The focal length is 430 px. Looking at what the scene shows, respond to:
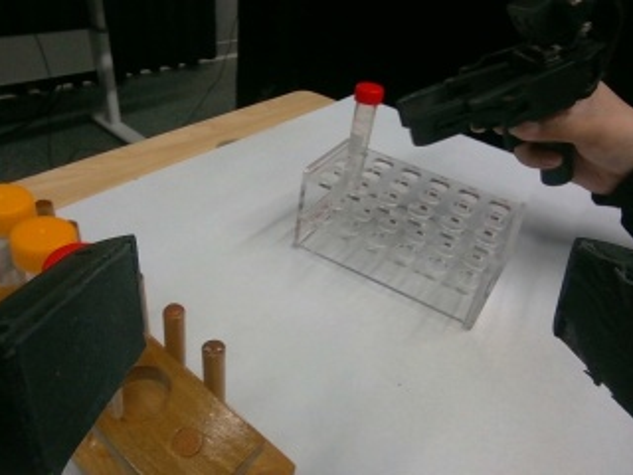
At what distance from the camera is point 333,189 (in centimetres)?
31.9

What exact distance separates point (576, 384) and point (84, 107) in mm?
2150

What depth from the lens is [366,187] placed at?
1.063 feet

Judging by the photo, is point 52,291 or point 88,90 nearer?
point 52,291

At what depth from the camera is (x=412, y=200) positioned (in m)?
0.316

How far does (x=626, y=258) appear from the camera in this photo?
73 millimetres

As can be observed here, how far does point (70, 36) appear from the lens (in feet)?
4.940

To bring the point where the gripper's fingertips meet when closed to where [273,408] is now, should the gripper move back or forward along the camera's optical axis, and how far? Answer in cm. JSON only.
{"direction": "forward", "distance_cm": 13.2}

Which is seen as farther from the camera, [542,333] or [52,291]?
[542,333]

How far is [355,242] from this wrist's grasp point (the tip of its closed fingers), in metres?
0.225

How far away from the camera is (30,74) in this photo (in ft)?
4.827

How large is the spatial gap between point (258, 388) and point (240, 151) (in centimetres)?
30.2

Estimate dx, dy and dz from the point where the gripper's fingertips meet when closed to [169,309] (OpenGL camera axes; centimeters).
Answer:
(-7.6, -2.6, -8.4)

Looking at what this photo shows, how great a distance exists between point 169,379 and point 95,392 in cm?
9.2

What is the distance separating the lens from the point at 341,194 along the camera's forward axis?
31.8 cm

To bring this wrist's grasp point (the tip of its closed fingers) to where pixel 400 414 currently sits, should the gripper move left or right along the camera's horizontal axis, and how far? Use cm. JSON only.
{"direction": "right", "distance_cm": 4.2}

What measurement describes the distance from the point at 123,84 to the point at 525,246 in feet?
7.567

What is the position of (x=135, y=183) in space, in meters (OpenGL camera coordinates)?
(-0.173, 0.052, -0.406)

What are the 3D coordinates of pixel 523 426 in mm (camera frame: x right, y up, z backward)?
(124, -114, -259)

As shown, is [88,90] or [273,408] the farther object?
[88,90]

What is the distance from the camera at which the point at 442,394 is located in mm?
269

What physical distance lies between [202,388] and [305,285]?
0.177 meters

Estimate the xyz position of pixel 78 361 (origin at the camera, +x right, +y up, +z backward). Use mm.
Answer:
(-37, -19, -66)

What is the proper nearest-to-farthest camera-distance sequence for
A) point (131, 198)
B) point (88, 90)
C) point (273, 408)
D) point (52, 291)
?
1. point (52, 291)
2. point (273, 408)
3. point (131, 198)
4. point (88, 90)

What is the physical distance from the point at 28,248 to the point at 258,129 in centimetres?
46.5

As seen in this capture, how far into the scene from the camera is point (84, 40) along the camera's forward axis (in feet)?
5.074

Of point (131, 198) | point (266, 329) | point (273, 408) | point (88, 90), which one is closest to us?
point (273, 408)
